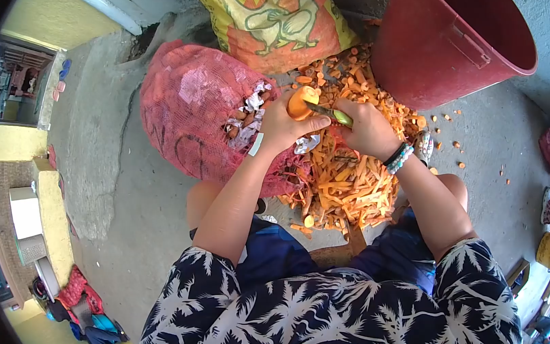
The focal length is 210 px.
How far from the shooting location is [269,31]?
509 millimetres

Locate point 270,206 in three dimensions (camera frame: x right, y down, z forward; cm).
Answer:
(-2.0, 13.6, 81.5)

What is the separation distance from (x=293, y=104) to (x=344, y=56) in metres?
0.613

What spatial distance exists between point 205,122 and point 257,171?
0.390 meters

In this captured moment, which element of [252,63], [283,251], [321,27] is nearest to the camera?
[283,251]

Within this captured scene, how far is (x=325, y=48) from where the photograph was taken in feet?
2.031

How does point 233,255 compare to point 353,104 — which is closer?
point 353,104

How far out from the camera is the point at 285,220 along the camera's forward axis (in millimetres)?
804

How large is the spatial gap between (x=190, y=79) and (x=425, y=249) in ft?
2.443

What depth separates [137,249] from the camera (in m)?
1.008

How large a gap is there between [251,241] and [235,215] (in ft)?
0.306

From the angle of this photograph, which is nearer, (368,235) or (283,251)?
(283,251)

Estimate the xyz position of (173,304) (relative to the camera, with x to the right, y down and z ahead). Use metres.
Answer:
(-0.103, 0.131, 0.159)

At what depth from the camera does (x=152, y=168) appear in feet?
3.069

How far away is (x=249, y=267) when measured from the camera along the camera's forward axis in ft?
1.143

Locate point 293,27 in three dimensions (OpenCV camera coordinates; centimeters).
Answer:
(4.8, -42.7, 51.2)

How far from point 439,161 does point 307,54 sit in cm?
66.3

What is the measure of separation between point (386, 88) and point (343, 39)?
0.801ft

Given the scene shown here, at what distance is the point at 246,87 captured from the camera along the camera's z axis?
0.700 meters

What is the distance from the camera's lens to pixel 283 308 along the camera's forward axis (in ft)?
0.610

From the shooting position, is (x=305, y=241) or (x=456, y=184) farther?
(x=305, y=241)

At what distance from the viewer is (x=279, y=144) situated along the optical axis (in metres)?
0.297

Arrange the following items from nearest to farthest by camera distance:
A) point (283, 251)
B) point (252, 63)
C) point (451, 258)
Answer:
point (451, 258) < point (283, 251) < point (252, 63)
